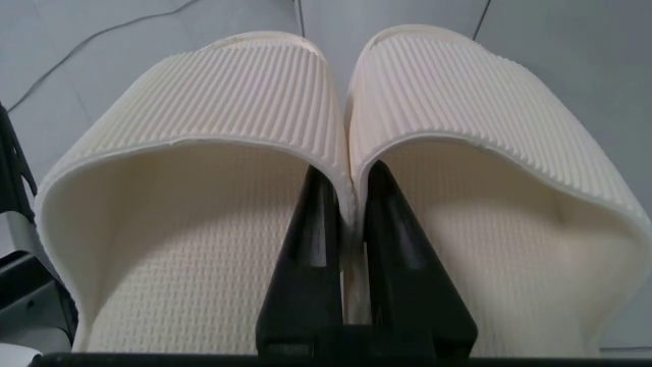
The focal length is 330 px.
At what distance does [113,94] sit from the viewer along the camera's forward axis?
2.696 ft

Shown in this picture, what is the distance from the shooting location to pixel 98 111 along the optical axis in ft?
2.65

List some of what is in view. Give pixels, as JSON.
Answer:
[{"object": "white slippers", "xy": [203, 154]}]
